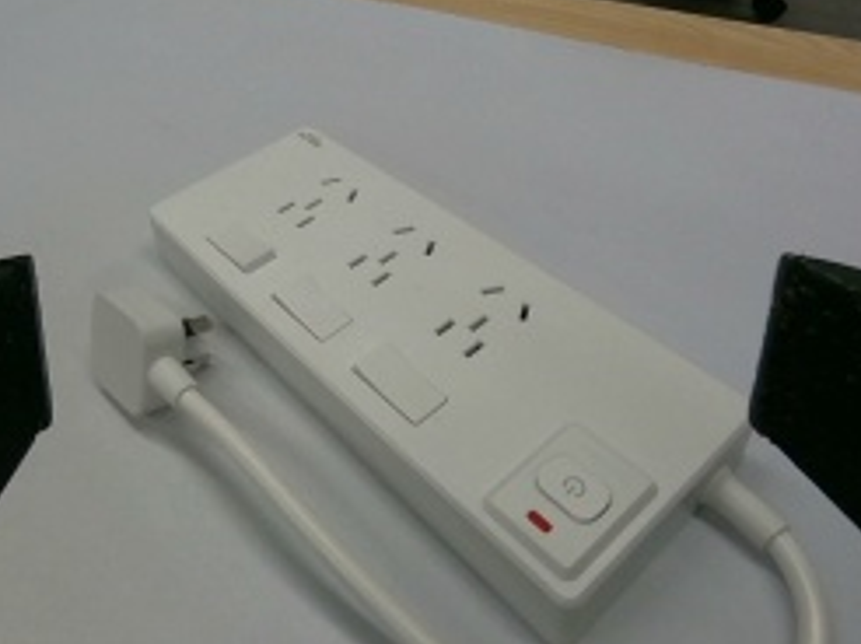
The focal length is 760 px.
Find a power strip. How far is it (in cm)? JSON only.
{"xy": [537, 425], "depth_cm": 21.7}
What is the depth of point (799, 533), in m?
0.210
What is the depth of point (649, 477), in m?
0.200
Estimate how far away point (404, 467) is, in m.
0.218
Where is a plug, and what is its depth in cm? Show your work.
Pixel: (141, 330)
Edge pixels: (150, 295), (150, 411)
Apparent size = 411 − 295 = 116 px
True size ≈ 3.8 cm
Depth = focal length × true size / apparent size = 760 × 3.8 / 116 = 24.9 cm
